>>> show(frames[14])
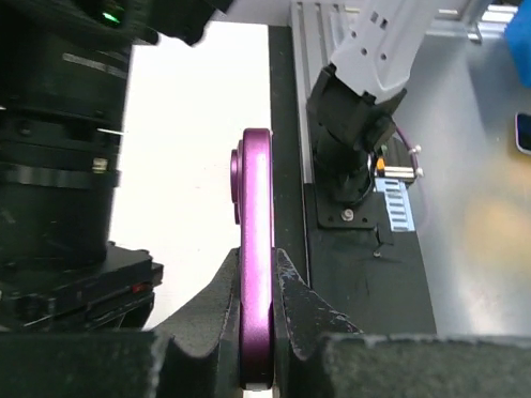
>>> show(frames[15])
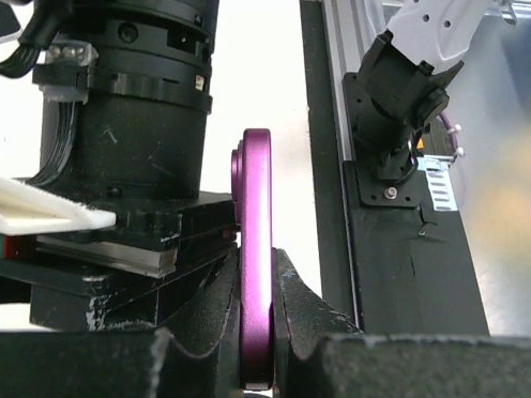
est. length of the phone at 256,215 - 2.7 inches
